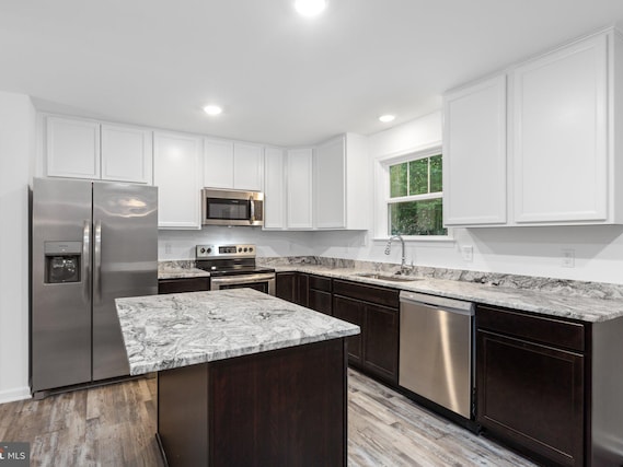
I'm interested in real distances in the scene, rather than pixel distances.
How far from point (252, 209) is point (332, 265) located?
1.26 meters

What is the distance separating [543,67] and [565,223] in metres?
0.98

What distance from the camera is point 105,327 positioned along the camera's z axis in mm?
3074

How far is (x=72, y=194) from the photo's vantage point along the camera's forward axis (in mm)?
2939

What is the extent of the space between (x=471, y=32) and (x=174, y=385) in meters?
2.47

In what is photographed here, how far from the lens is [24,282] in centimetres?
284

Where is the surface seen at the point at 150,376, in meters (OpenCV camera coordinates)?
(-1.50, 1.34, 3.34)

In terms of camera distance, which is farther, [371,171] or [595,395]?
[371,171]

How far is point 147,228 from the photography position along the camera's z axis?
10.7 feet

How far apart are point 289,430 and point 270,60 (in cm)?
214

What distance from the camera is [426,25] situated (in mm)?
1991

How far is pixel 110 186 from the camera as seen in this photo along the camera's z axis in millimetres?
3090

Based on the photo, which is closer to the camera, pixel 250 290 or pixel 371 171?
pixel 250 290

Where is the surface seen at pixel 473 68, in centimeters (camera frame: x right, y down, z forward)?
(110, -113, 248)

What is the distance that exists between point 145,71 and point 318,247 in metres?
3.11

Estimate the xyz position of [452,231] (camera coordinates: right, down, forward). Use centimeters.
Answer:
(124, -2, 321)

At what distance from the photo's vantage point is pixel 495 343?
2.22 meters

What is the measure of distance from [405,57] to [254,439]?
2.30 m

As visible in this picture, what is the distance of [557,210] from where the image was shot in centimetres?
220

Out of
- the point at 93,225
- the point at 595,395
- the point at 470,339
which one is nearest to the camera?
the point at 595,395

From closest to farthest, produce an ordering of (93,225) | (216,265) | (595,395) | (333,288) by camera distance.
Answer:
(595,395) < (93,225) < (333,288) < (216,265)

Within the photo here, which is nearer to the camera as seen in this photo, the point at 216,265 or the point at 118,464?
the point at 118,464

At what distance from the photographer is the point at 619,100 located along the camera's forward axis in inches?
80.6
